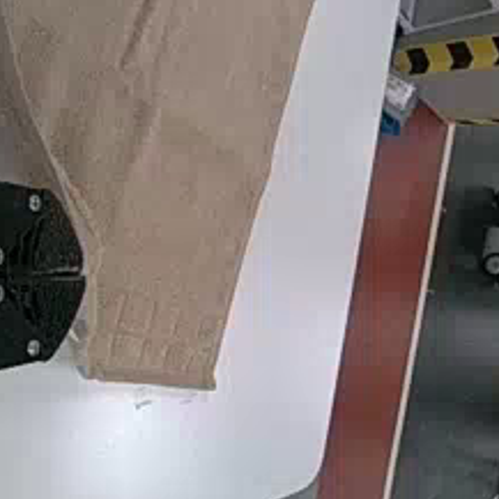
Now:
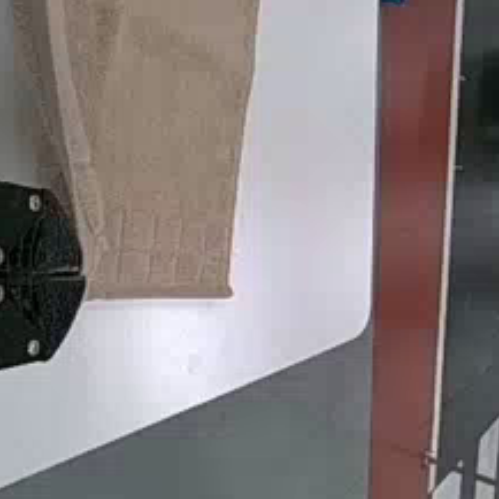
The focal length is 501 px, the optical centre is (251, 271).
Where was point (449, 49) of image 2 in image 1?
[434, 181]
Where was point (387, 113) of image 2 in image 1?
[370, 231]
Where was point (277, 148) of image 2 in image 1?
[254, 289]
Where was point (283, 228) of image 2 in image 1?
[247, 370]
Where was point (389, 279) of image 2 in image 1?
[350, 392]
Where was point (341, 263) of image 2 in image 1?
[301, 407]
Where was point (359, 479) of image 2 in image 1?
out of view
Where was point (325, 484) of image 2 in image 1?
out of view
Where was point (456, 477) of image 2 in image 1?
out of view
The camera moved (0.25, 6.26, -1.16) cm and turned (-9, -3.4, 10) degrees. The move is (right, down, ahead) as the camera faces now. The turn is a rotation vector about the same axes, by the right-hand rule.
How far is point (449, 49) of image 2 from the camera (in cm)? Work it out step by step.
Same point in image 1: (434, 181)
Lens distortion: small
With the camera's turn undone = (434, 181) rotated by (9, 3.4, -10) degrees = (451, 58)
Shift in y = 58 − 49 = 9 px, too small to triangulate
Depth by eye ≈ 276.3 cm
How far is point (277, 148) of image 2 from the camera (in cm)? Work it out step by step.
Same point in image 1: (254, 289)
Lens distortion: small
With the camera's turn undone = (254, 289) rotated by (9, 3.4, -10) degrees = (280, 207)
Shift in y = 207 − 148 = 59 px
Pixels from centre = 207 − 271 = -64 px
Depth = (focal length × move down − pixels from centre × move ahead) / shift = (501 × 6.26 − (-64) × (-1.16)) / 59 = (3136.26 − 74.24) / 59 = 3062.02 / 59 = 51.9 cm
